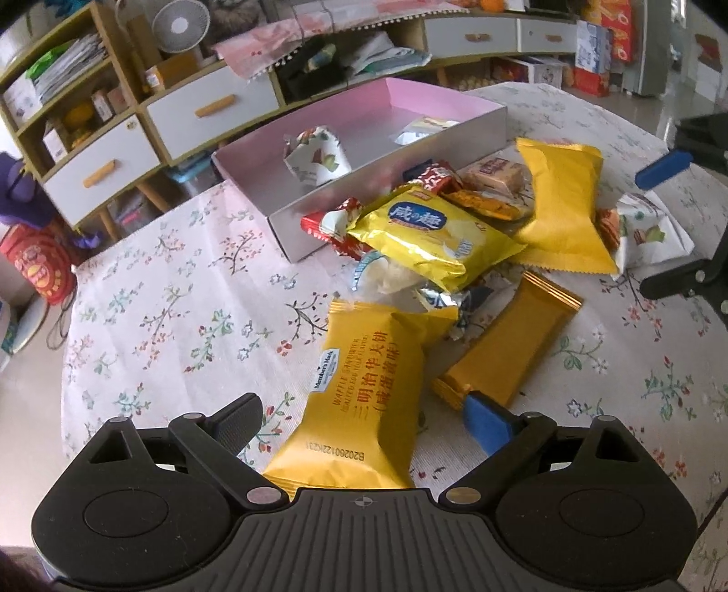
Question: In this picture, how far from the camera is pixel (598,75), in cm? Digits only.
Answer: 103.6

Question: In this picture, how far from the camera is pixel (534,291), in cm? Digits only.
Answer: 18.9

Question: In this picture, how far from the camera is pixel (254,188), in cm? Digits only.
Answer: 32.6

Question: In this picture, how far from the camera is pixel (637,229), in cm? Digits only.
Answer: 16.6

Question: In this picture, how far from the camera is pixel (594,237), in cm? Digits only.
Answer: 16.7

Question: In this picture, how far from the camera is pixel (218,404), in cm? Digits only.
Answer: 18.9

